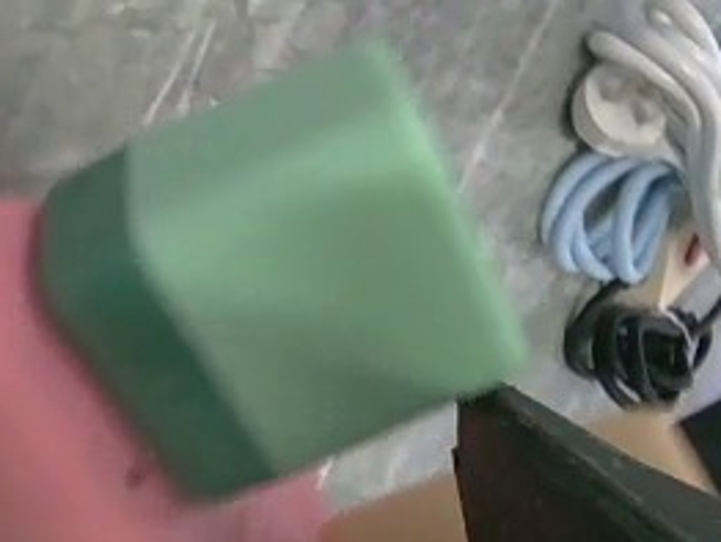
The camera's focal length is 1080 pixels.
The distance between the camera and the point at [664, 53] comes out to 40 centimeters.
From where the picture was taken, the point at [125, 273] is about 11 centimeters away.
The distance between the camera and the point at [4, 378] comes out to 10 centimeters.
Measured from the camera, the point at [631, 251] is 46 centimeters away.
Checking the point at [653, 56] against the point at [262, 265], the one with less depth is the point at [262, 265].
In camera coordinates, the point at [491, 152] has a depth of 39 centimeters.
